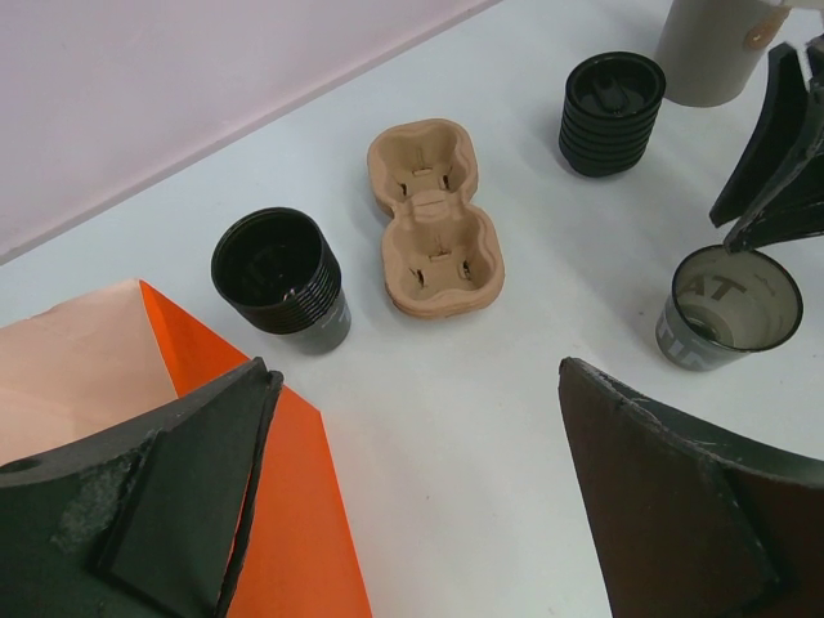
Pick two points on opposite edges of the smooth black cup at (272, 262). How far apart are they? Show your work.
Actual span ≈ 13.9 cm
Edges: (232, 225), (347, 332)
Apparent span = √((347 - 232)² + (332 - 225)²) = 157 px
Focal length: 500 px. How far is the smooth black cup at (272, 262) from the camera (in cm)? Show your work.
Depth = focal length × actual span / apparent span = 500 × 13.9 / 157 = 44.3 cm
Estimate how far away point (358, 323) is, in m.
0.497
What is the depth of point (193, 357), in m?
0.239
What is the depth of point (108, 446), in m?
0.085
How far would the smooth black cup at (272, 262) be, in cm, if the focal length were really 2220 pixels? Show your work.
Depth = focal length × actual span / apparent span = 2220 × 13.9 / 157 = 196.5 cm
